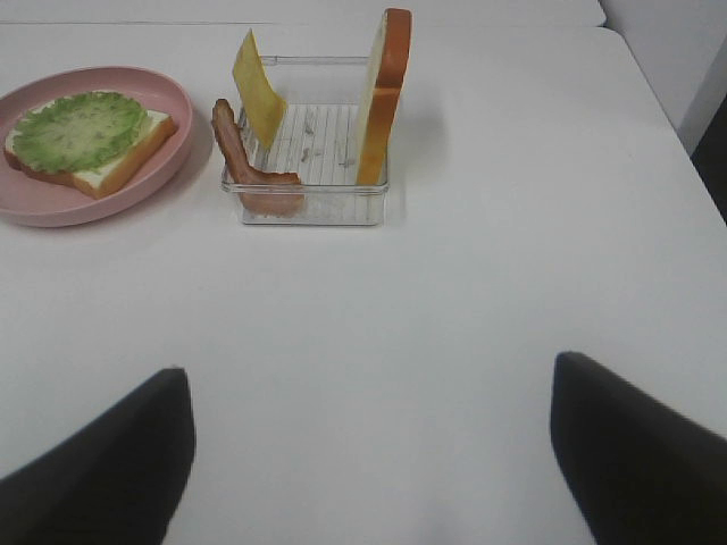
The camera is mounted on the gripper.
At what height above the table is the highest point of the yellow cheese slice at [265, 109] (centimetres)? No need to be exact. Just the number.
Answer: 8
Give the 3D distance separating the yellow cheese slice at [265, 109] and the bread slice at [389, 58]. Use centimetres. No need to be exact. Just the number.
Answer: 17
